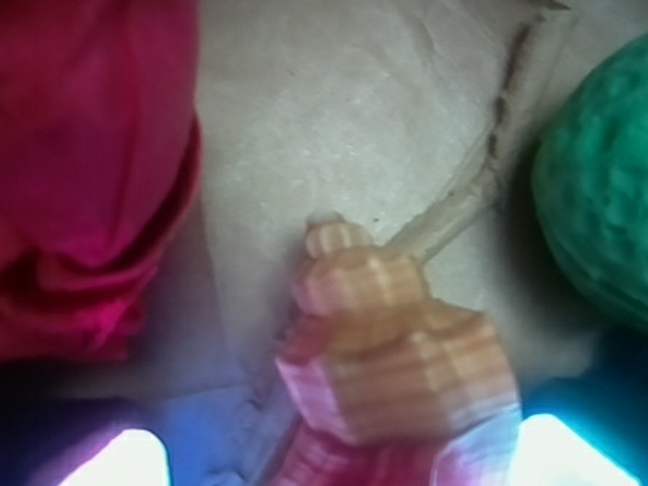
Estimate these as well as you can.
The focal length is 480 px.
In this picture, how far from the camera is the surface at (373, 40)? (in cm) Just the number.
7.2
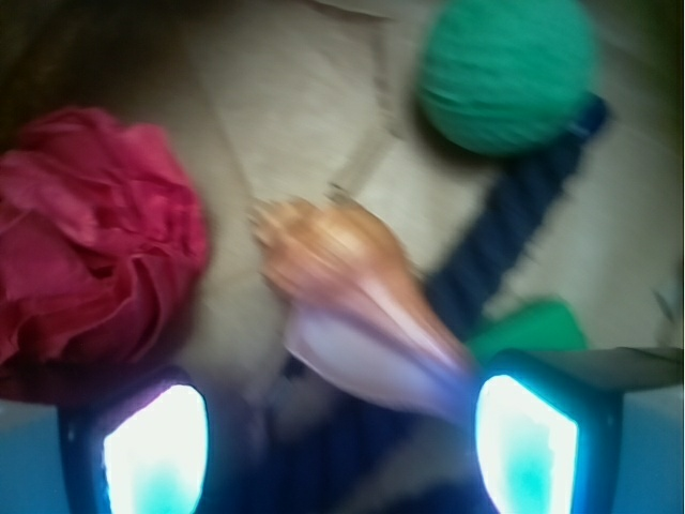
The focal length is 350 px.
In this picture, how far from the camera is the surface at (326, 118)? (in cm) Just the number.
9.9
